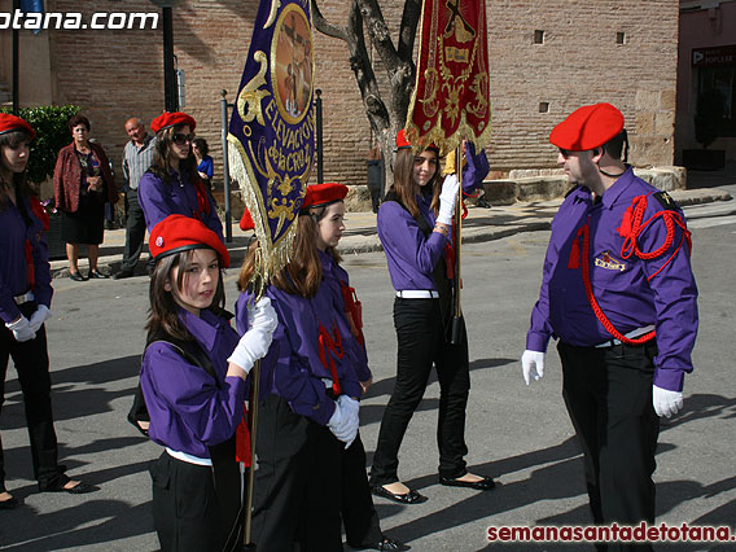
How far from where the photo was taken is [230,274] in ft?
40.4

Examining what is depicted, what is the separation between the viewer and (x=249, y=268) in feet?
12.2

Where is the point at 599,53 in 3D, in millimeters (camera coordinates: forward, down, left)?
(22295, -5375, -5594)

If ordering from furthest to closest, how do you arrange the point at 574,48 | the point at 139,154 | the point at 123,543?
1. the point at 574,48
2. the point at 139,154
3. the point at 123,543

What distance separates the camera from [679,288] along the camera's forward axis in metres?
3.59

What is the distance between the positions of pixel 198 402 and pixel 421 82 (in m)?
2.83

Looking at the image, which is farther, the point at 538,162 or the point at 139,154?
the point at 538,162

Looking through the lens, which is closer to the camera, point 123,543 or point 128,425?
point 123,543

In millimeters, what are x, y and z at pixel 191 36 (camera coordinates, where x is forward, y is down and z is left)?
(18360, -4732, 3500)

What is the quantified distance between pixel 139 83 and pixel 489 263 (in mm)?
8765

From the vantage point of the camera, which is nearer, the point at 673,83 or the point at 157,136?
the point at 157,136

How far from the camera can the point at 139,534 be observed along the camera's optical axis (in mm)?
4658

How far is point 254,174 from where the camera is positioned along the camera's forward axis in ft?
10.9

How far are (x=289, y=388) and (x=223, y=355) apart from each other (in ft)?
1.46

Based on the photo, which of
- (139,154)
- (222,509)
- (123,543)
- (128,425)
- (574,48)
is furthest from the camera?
(574,48)

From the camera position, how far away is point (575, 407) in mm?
3947

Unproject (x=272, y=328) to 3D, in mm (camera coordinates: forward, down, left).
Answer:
(3253, 184, 334)

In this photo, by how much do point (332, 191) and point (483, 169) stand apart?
2486 millimetres

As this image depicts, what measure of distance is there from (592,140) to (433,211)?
4.78ft

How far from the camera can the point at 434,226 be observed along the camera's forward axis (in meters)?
5.05

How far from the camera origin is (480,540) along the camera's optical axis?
452 centimetres

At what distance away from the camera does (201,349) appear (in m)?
3.15

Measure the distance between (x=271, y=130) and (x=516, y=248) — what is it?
11228 millimetres
